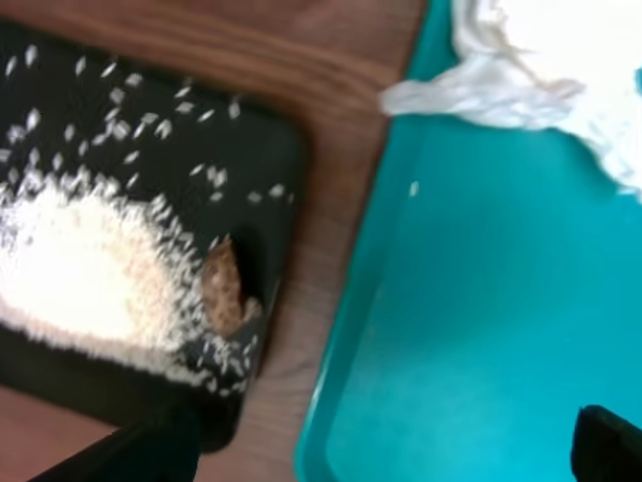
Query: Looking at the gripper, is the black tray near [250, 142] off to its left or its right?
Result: To reach the black tray near [250, 142], the hand has to go left.
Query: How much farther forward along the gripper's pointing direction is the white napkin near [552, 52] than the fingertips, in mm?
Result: The approach-axis offset between the TCP and the white napkin near [552, 52] is 121 millimetres.
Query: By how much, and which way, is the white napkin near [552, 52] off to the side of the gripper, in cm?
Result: To be in line with the white napkin near [552, 52], the fingertips should slide 6.3 centimetres to the right.
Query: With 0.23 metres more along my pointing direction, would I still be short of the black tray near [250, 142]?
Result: no
